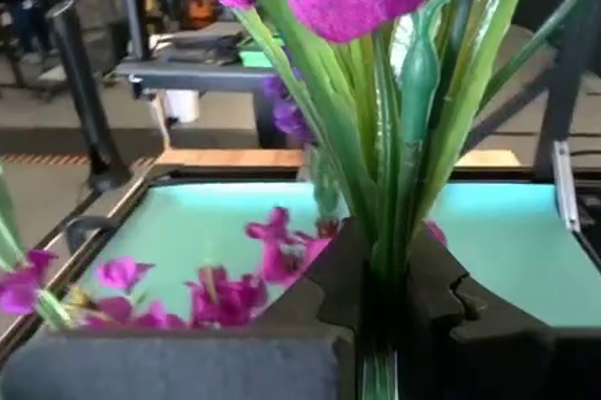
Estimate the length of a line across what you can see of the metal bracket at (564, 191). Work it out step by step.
Actual size ≈ 14.9 cm
Edges: (558, 141), (570, 230)
Apparent size = √((570 - 558)² + (230 - 141)²) = 90 px
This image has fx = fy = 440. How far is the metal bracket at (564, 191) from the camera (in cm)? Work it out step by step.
Depth = focal length × actual size / apparent size = 440 × 14.9 / 90 = 72.8 cm
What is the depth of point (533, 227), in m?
0.685
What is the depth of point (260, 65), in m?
1.021
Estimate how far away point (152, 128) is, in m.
3.183
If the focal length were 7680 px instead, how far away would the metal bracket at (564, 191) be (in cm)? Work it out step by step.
Depth = focal length × actual size / apparent size = 7680 × 14.9 / 90 = 1271.5 cm
